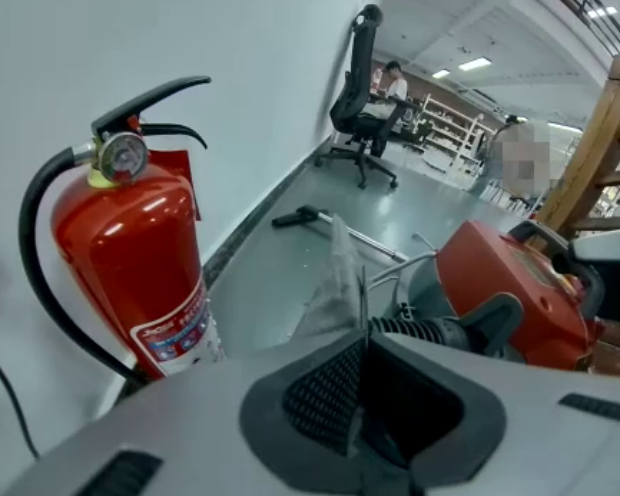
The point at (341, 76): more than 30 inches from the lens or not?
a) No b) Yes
b)
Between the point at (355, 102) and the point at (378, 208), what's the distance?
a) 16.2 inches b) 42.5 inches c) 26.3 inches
c)
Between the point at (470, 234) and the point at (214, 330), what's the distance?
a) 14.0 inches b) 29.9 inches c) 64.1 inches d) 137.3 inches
a)
